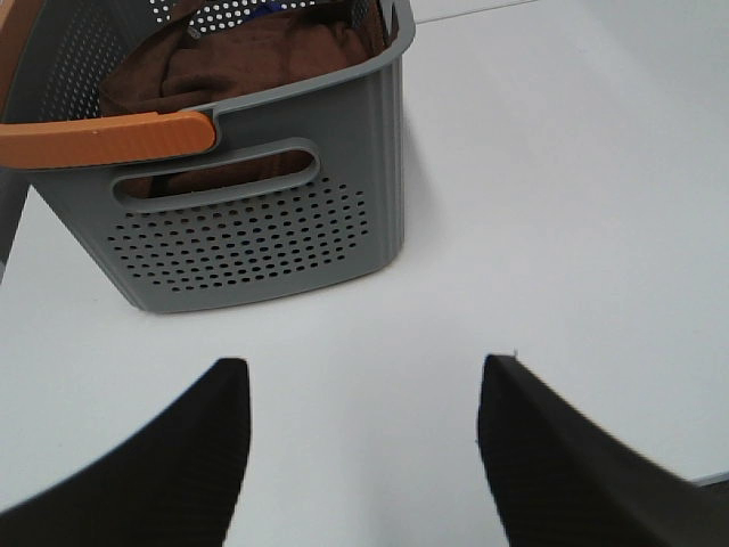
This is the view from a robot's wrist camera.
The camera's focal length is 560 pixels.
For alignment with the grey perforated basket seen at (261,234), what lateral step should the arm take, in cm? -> 6.4 cm to the left
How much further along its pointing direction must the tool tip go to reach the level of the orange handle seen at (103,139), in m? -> approximately 0.192 m
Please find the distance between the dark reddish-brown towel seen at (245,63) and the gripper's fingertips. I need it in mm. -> approximately 375 mm
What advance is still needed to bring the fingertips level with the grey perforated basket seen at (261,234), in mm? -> approximately 254 mm
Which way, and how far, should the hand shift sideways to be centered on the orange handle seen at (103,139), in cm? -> 13.0 cm to the left
